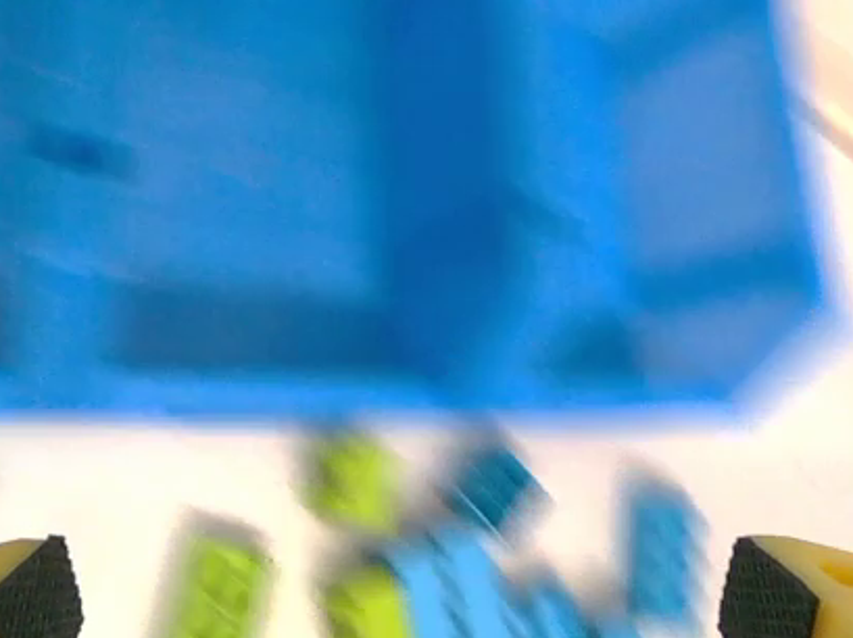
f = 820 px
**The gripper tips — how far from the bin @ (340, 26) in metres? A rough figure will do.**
0.34 m

